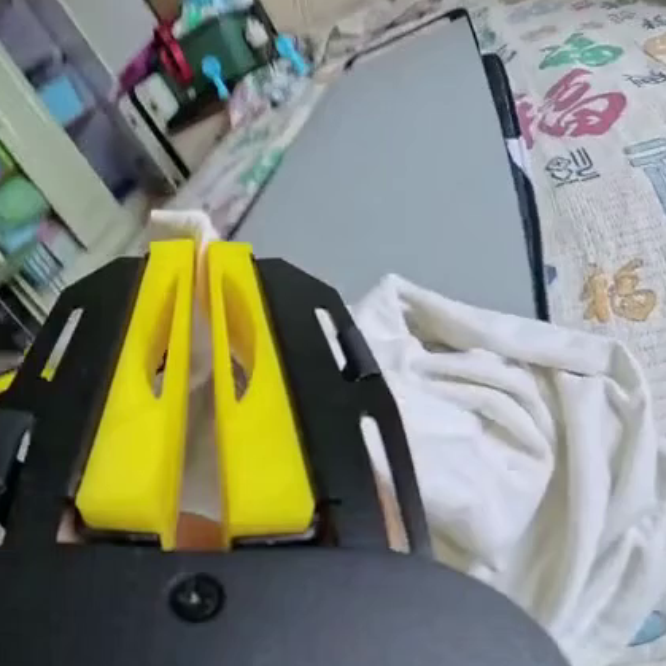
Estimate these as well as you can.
Compute the depth of the spot at pixel 243,151 in camera coordinates. I need it in metres. Roughly is fine. Number only.

1.8

If I'm looking through this camera, how far away is the spot at pixel 504,3? I need it in metres. Roughly is fine. Number only.

1.6

depth check: the spot at pixel 388,91 beyond the spot at pixel 526,566? True or false?

True.

